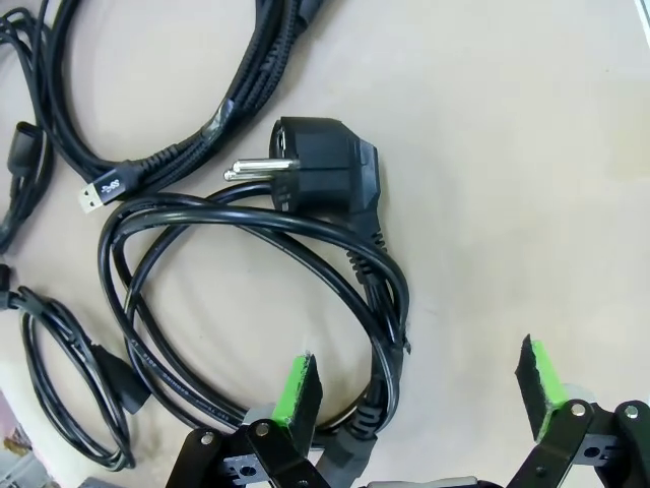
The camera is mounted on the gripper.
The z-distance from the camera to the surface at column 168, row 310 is 19 cm.
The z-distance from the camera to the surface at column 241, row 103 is 14 cm.
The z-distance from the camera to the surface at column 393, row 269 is 14 cm.
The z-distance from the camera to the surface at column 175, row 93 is 16 cm.
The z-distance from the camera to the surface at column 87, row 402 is 23 cm.
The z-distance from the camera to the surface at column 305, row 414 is 11 cm.
